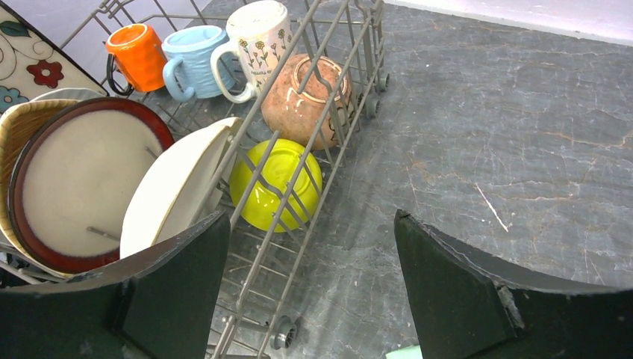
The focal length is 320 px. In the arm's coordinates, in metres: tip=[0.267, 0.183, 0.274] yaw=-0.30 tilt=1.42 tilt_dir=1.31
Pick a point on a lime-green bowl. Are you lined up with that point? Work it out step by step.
Lime-green bowl: at (282, 164)
Going straight down, the gripper lands at: (367, 308)
Error right in the image ≈ -0.071 m
Error up in the image ≈ 0.135 m
Image right, in the arm's axes = (cos(yaw), sin(yaw)) = (cos(-0.30), sin(-0.30)) = (0.955, -0.296)
Image up, in the arm's axes = (-sin(yaw), cos(yaw)) = (0.296, 0.955)
Move = error right × image right + error up × image up = -0.071 × (0.955, -0.296) + 0.135 × (0.296, 0.955) = (-0.028, 0.150) m
New position = tip + move = (0.267, 0.183) + (-0.028, 0.150) = (0.239, 0.333) m
Distance to move = √((-0.028)² + 0.150²) = 0.153 m
Lined up (within 0.02 m)? 0.153 ≥ 0.02, so no
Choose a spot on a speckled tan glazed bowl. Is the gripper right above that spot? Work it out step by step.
Speckled tan glazed bowl: at (291, 110)
Going straight down, the gripper lands at: (367, 308)
Error right in the image ≈ -0.061 m
Error up in the image ≈ 0.203 m
Image right, in the arm's axes = (cos(yaw), sin(yaw)) = (cos(-0.30), sin(-0.30)) = (0.955, -0.296)
Image up, in the arm's axes = (-sin(yaw), cos(yaw)) = (0.296, 0.955)
Move = error right × image right + error up × image up = -0.061 × (0.955, -0.296) + 0.203 × (0.296, 0.955) = (0.002, 0.212) m
New position = tip + move = (0.267, 0.183) + (0.002, 0.212) = (0.269, 0.395) m
Distance to move = √(0.002² + 0.212²) = 0.212 m
Lined up (within 0.02 m)? 0.212 ≥ 0.02, so no
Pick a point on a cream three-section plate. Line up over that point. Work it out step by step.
Cream three-section plate: at (168, 200)
Going straight down, the gripper lands at: (367, 308)
Error right in the image ≈ -0.117 m
Error up in the image ≈ 0.043 m
Image right, in the arm's axes = (cos(yaw), sin(yaw)) = (cos(-0.30), sin(-0.30)) = (0.955, -0.296)
Image up, in the arm's axes = (-sin(yaw), cos(yaw)) = (0.296, 0.955)
Move = error right × image right + error up × image up = -0.117 × (0.955, -0.296) + 0.043 × (0.296, 0.955) = (-0.099, 0.076) m
New position = tip + move = (0.267, 0.183) + (-0.099, 0.076) = (0.168, 0.259) m
Distance to move = √((-0.099)² + 0.076²) = 0.125 m
Already lined up (within 0.02 m)? 0.125 ≥ 0.02, so no
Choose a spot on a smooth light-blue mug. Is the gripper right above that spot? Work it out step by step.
Smooth light-blue mug: at (189, 45)
Going straight down, the gripper lands at: (367, 308)
Error right in the image ≈ -0.222 m
Error up in the image ≈ 0.355 m
Image right, in the arm's axes = (cos(yaw), sin(yaw)) = (cos(-0.30), sin(-0.30)) = (0.955, -0.296)
Image up, in the arm's axes = (-sin(yaw), cos(yaw)) = (0.296, 0.955)
Move = error right × image right + error up × image up = -0.222 × (0.955, -0.296) + 0.355 × (0.296, 0.955) = (-0.107, 0.405) m
New position = tip + move = (0.267, 0.183) + (-0.107, 0.405) = (0.160, 0.588) m
Distance to move = √((-0.107)² + 0.405²) = 0.419 m
Lined up (within 0.02 m)? 0.419 ≥ 0.02, so no
